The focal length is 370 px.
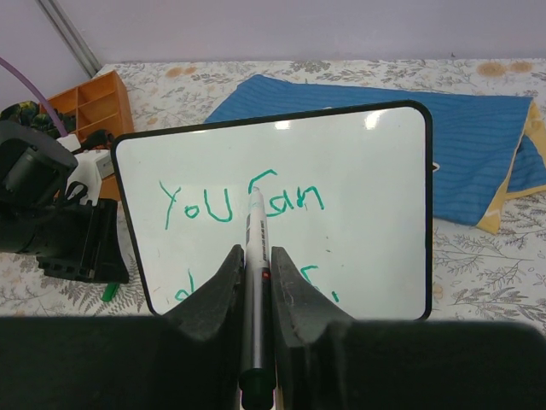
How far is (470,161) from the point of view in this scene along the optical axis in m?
0.453

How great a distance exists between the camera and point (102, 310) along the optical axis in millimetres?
471

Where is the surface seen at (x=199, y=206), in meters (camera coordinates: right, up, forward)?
(-0.073, -0.001, 0.362)

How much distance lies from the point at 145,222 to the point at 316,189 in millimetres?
181

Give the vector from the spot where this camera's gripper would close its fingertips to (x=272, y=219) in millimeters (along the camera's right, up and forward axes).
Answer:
(5, 7, 202)

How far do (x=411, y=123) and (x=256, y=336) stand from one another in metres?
0.258

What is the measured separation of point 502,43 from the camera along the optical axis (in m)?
0.589

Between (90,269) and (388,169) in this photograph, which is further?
(90,269)

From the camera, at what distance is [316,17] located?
653 millimetres

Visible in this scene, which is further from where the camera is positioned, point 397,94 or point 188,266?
point 397,94

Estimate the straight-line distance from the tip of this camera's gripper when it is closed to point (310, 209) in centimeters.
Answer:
19.6

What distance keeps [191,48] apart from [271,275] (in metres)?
0.789

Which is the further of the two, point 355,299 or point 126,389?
point 355,299

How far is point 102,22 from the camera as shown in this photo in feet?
2.688

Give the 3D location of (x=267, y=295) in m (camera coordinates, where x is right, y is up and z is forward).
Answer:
(-0.002, -0.028, 0.114)

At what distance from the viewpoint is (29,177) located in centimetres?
30.9

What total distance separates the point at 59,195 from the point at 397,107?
334mm

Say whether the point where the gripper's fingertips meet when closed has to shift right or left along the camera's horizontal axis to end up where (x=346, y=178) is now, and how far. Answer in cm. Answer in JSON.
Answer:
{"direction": "right", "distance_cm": 7.0}

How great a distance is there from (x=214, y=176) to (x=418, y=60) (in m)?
0.479

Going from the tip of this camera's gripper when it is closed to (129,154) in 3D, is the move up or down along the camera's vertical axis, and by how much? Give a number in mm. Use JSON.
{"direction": "up", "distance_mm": 70}

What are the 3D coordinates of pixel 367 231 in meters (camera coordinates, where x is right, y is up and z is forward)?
(0.085, -0.024, 0.337)

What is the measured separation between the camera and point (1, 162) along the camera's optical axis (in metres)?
0.297

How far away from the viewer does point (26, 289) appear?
52.2cm

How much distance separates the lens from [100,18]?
2.665ft

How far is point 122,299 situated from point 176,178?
21.7 centimetres

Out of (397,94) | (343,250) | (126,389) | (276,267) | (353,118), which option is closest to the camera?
(126,389)

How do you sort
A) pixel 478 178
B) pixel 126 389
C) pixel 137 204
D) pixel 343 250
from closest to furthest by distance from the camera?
pixel 126 389 → pixel 343 250 → pixel 137 204 → pixel 478 178
